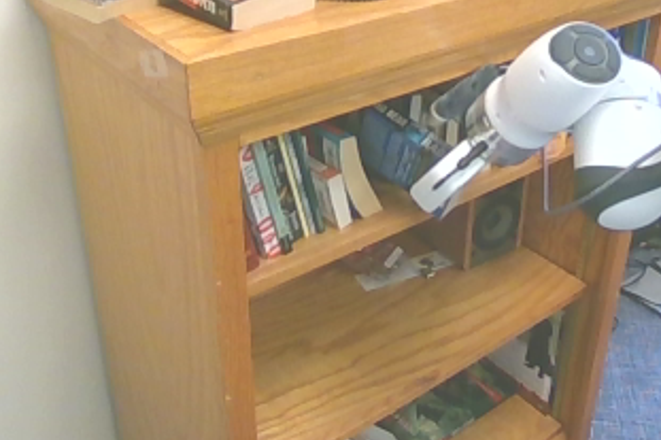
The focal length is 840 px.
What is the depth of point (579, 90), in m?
0.796
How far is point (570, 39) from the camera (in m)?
0.801
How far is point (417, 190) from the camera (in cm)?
94.0
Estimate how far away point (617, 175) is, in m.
0.804
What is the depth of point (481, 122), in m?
0.900
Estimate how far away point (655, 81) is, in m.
0.861
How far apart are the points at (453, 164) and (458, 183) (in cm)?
2.1
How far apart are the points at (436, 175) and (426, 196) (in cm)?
3.6
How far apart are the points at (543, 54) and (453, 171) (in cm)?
15.9
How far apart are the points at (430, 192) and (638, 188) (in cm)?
23.1
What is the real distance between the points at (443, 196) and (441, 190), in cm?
0.8
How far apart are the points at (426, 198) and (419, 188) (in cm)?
1.4
